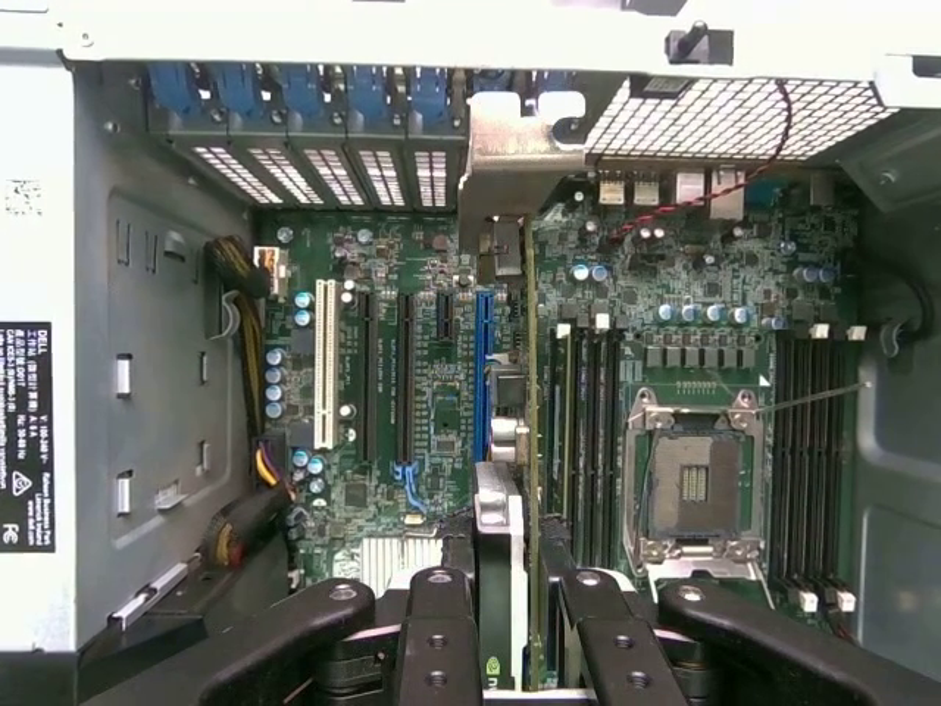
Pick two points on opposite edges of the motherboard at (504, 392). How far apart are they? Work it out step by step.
Real size ≈ 31.3 cm
Edge pixels: (267, 386), (850, 403)
Size in pixels = sqrt((850 - 267)^2 + (403 - 386)^2) = 583 px
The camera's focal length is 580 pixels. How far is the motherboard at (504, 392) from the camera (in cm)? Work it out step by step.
Distance = focal length * real size / size in pixels = 580 * 31.3 / 583 = 31.1 cm
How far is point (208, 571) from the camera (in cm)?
22.8
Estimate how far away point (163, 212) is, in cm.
20.8
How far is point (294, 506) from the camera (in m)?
0.304
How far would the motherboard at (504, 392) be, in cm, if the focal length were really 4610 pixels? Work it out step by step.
Distance = focal length * real size / size in pixels = 4610 * 31.3 / 583 = 247.5 cm
